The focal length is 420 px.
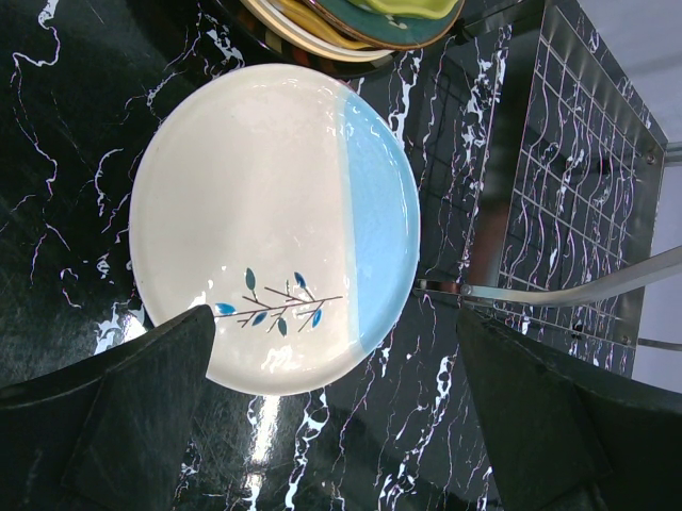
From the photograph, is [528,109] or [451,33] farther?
[451,33]

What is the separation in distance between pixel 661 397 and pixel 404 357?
13.05 inches

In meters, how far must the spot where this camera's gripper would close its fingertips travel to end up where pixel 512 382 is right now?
0.066

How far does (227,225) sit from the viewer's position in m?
0.242

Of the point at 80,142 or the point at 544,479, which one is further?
the point at 80,142

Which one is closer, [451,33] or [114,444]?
[114,444]

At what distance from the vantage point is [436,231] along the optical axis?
408 mm

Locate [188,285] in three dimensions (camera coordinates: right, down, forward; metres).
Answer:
(-0.086, 0.015, 0.230)

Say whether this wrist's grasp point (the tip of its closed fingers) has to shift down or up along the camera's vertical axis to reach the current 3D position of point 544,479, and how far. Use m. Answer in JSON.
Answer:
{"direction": "down", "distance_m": 0.027}

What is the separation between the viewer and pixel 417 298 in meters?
0.397

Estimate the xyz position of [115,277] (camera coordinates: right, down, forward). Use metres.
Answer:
(-0.131, 0.010, 0.238)

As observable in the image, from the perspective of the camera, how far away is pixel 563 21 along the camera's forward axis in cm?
42.0

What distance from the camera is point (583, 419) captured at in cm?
7.2

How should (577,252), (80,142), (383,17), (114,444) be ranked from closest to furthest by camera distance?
(114,444)
(80,142)
(383,17)
(577,252)

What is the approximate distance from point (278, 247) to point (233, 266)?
3.2 cm

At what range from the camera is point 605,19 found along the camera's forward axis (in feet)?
1.904

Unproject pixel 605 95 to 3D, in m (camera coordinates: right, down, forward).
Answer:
(0.322, -0.201, 0.503)

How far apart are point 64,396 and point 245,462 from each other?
26.0 cm

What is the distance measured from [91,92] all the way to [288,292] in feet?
0.522

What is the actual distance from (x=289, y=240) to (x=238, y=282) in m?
0.043

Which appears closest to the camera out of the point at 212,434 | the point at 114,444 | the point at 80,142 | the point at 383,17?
the point at 114,444

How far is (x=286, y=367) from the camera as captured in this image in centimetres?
27.3

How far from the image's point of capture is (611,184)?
664 millimetres

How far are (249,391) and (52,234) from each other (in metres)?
0.139

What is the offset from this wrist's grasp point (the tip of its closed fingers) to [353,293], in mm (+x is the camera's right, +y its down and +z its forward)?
(10, 5, 153)

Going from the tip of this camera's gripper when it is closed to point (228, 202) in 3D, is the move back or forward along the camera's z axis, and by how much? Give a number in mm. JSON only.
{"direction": "forward", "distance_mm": 92}

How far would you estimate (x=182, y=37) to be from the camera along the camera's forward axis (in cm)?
25.2
